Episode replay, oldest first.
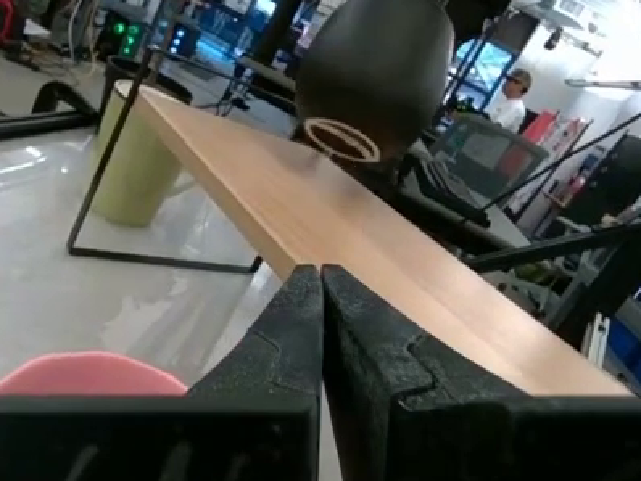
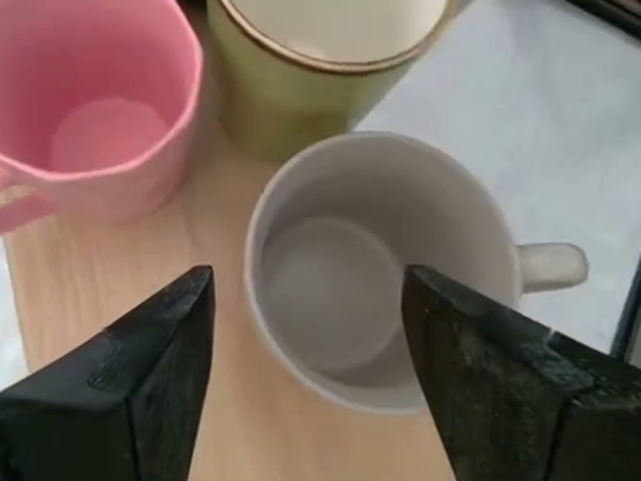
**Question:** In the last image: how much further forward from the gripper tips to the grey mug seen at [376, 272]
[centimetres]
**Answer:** 15.4 centimetres in the pointing direction.

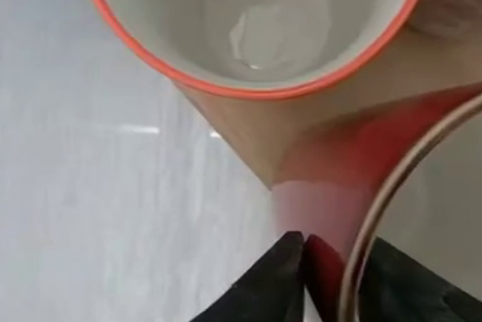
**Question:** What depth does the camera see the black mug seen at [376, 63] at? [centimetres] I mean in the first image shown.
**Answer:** Roughly 40.0 centimetres from the viewpoint.

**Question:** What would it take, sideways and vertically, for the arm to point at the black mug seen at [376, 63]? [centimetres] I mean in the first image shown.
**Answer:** Needs 7.1 centimetres to the right and 2.1 centimetres up to point at the black mug seen at [376, 63].

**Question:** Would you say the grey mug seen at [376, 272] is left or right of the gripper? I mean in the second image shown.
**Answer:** The grey mug seen at [376, 272]? right.

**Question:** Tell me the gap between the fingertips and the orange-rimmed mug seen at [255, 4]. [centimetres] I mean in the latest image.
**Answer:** 13.7 centimetres.

